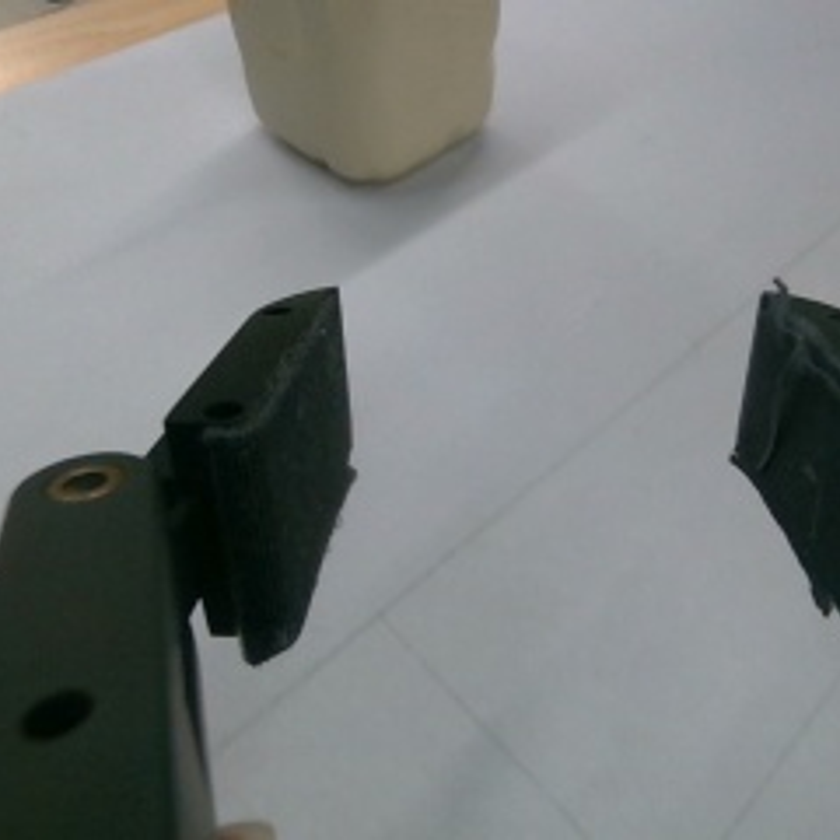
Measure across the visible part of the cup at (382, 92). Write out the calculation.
True span ≈ 9.4 cm
Endpoints: (250, 92), (491, 92)
Apparent span = 491 − 250 = 241 px
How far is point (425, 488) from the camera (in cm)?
21.7
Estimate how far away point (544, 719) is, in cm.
18.0
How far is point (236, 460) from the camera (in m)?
0.079
